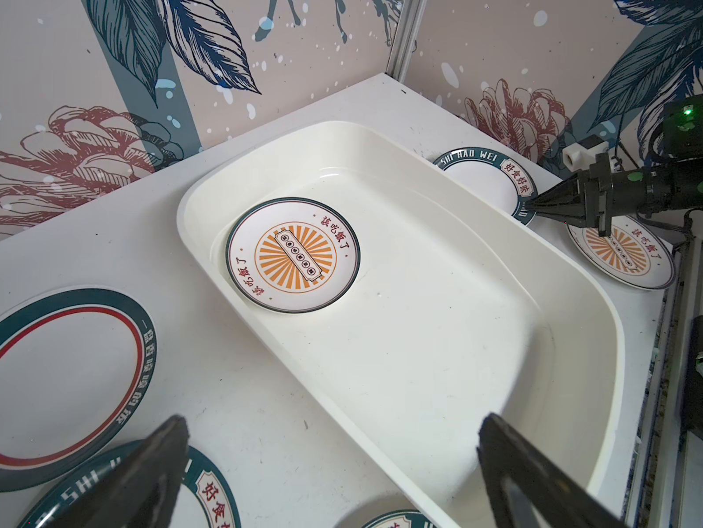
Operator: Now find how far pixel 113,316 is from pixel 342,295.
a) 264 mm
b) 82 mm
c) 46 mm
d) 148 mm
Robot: a
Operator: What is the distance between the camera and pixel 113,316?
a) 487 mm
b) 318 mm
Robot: b
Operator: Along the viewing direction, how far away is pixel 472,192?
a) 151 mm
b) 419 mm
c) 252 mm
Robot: b
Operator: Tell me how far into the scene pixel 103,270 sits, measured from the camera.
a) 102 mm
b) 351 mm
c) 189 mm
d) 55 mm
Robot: b
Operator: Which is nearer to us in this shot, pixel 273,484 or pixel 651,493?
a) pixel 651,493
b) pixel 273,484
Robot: b
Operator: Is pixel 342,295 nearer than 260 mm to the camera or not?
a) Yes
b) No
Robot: b
